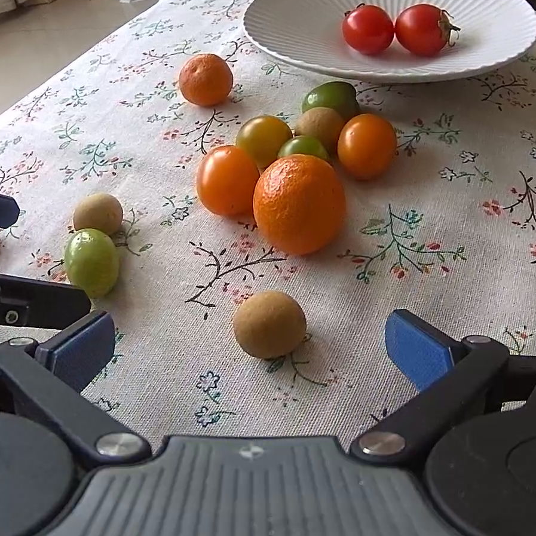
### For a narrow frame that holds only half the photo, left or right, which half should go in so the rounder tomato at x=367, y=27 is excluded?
left

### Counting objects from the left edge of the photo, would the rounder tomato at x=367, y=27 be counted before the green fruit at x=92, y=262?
no

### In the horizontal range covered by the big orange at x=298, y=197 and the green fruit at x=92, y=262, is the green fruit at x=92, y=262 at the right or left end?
left

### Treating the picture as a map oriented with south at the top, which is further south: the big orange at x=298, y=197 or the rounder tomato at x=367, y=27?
the rounder tomato

